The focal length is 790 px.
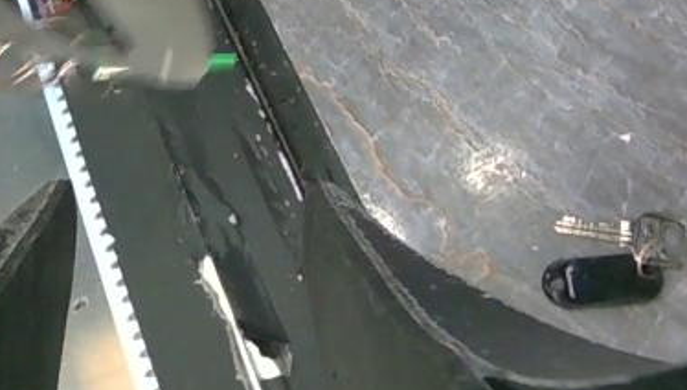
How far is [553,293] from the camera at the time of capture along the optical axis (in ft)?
1.270

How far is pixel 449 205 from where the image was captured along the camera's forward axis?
411mm

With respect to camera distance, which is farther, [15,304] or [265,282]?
[265,282]

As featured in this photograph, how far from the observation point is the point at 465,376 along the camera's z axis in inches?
2.70

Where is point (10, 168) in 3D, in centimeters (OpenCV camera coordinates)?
(-21.6, -1.6, 48.8)

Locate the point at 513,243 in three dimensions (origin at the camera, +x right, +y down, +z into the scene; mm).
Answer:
(78, 22, 399)

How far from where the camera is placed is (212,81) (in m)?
0.461

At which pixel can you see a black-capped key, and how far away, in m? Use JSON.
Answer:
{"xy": [599, 280], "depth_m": 0.381}

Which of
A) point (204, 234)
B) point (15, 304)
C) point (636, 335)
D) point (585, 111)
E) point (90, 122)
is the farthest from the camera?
point (90, 122)

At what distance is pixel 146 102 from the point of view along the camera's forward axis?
0.469 m

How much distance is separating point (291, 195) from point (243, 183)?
2.9 cm

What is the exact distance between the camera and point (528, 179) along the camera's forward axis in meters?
0.404

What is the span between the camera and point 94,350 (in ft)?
1.450

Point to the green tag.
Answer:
(223,57)

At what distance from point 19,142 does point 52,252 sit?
407 mm

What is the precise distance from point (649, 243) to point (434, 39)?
0.143 meters

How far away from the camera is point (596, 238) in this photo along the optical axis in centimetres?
39.0

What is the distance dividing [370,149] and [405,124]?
23 mm

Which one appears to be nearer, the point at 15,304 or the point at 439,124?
the point at 15,304
